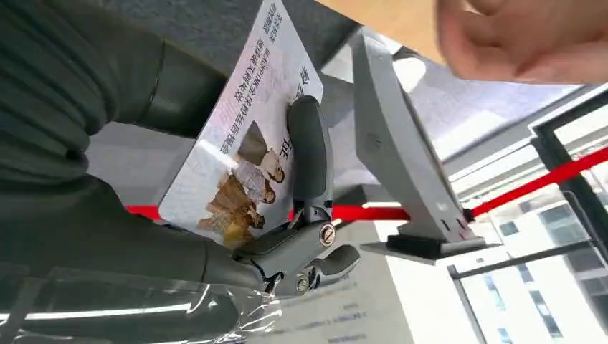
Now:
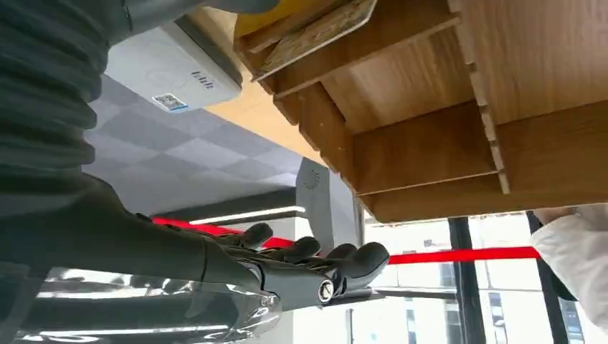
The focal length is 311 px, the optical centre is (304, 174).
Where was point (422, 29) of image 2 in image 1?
out of view
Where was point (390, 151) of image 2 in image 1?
out of view
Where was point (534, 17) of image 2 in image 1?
out of view
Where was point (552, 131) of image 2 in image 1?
out of view
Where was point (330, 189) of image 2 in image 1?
[396, 144]
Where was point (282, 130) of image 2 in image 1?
out of view
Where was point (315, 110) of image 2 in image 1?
out of view
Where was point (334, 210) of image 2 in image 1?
[408, 164]
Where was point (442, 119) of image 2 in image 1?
out of view
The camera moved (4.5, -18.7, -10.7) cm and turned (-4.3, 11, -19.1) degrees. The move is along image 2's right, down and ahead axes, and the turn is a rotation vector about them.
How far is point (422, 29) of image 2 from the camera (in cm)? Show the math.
Same point in image 1: out of view, so can't triangulate
Estimated depth ~ 13.1 cm
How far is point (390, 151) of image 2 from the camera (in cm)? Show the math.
Same point in image 1: out of view, so can't triangulate
Estimated depth ~ 23.1 cm
